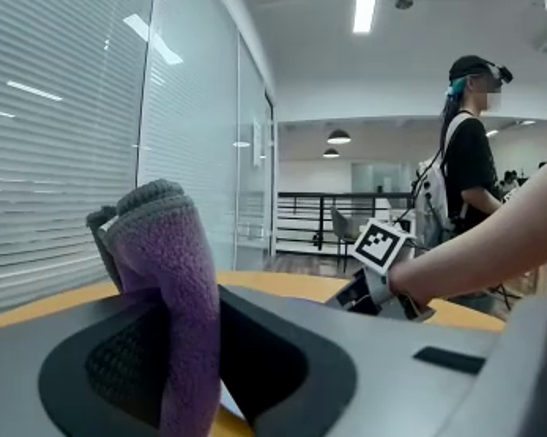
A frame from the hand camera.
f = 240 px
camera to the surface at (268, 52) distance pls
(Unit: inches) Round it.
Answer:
around 124 in
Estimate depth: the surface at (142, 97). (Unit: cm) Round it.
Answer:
around 64 cm
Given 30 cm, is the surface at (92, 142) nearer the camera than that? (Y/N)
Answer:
N
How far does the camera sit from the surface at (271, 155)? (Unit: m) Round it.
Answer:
around 3.74 m
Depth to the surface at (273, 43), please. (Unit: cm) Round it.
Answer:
around 325 cm
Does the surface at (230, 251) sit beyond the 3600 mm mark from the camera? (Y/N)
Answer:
N
